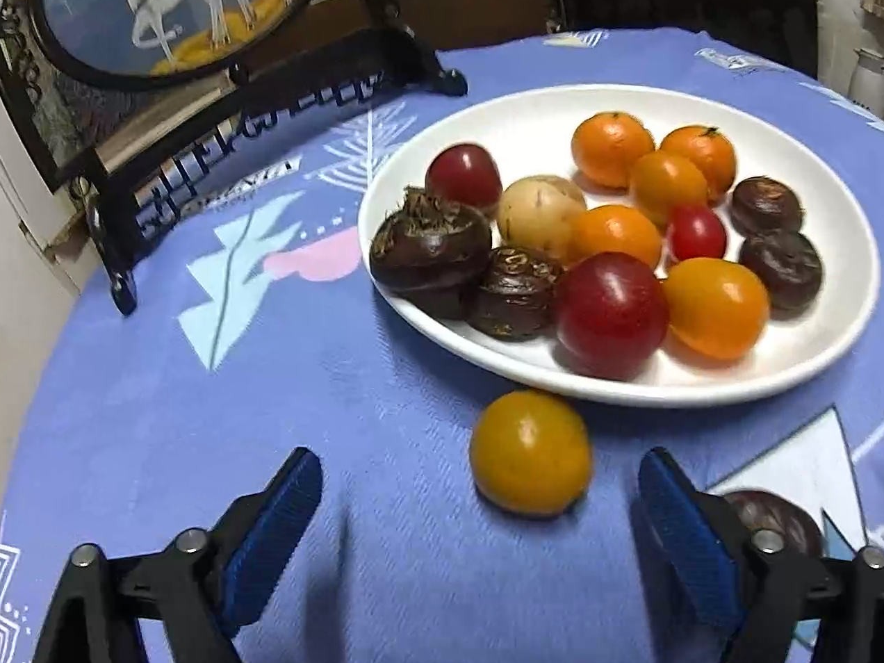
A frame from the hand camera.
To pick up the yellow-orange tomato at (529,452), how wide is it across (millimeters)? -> 36 mm
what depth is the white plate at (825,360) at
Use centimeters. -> 10.0 cm
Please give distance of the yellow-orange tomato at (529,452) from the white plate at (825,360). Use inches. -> 3.8 in
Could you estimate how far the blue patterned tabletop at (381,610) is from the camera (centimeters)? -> 11.2 cm
